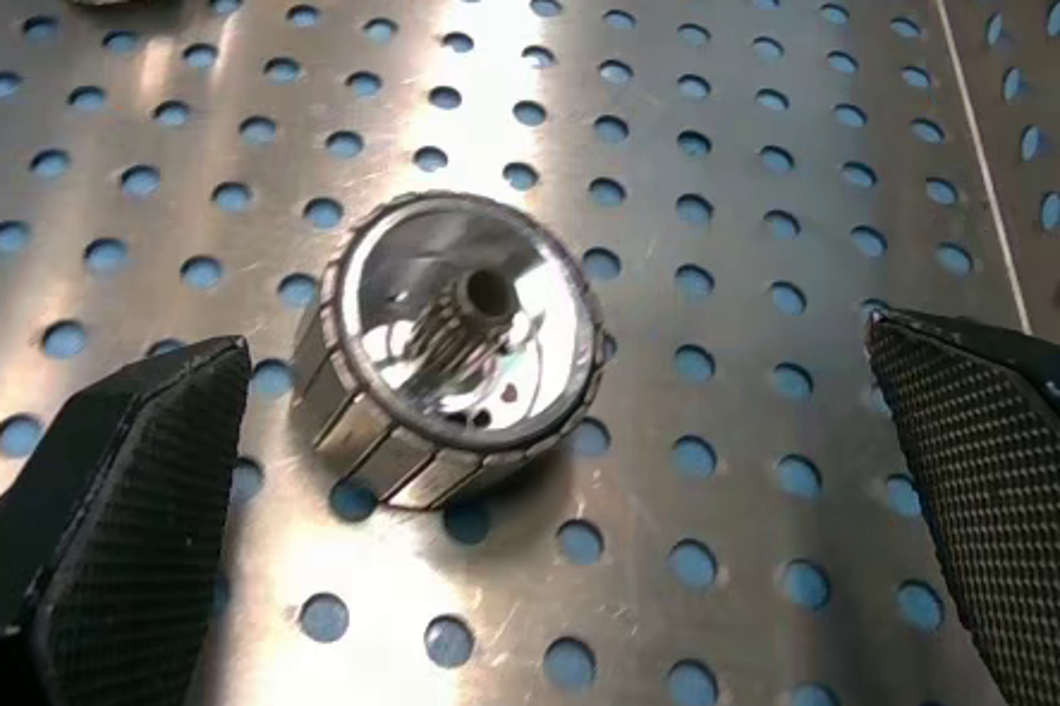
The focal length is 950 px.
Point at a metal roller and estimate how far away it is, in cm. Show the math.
Position in the image: (448, 362)
Edges: (360, 483), (533, 224)
Size in the image = √((533 - 360)² + (483 - 224)²) = 311 px
Actual size ≈ 3.9 cm
Distance = focal length · actual size / size in the image = 950 · 3.9 / 311 = 11.9 cm
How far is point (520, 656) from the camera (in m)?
0.11
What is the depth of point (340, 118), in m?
0.16
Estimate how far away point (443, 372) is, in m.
0.11
